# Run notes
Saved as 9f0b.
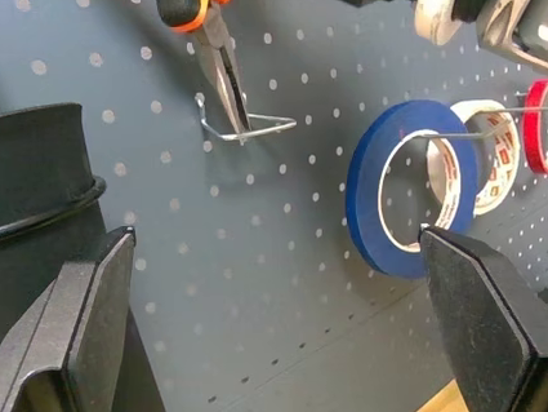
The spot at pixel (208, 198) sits 0.27 m from the camera.
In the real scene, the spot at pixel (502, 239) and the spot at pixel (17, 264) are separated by 0.49 m, point to point.
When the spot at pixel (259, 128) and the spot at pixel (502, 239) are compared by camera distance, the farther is the spot at pixel (502, 239).
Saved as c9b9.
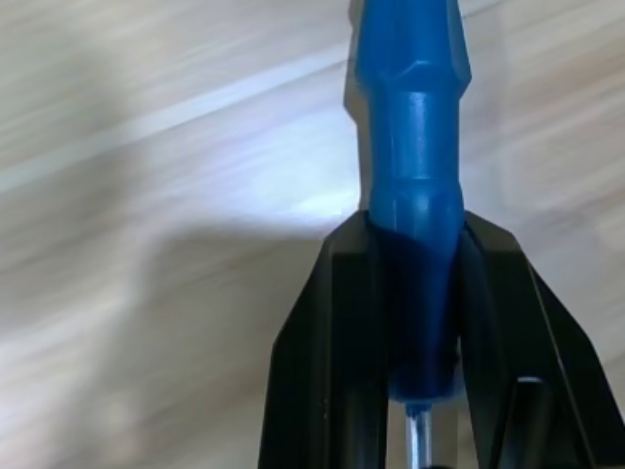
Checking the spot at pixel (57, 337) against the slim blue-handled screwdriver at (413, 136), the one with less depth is the slim blue-handled screwdriver at (413, 136).
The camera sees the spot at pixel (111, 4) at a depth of 0.15 m.
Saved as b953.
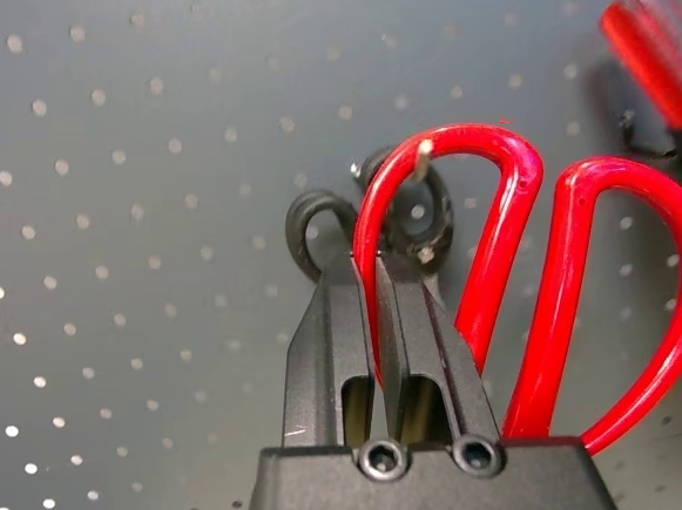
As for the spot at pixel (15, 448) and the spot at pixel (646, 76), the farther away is the spot at pixel (15, 448).
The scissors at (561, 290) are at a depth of 0.15 m.
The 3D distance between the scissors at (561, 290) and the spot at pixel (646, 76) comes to 0.08 m.
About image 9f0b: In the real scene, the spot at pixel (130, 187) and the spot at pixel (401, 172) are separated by 0.22 m, point to point.
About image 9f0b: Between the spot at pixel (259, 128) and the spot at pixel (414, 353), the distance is 0.27 m.
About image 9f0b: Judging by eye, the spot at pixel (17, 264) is 0.13 m from the camera.
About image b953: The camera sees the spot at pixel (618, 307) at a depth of 0.22 m.
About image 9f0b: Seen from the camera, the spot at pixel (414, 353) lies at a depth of 0.45 m.
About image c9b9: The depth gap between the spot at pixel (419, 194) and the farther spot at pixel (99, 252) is 0.03 m.
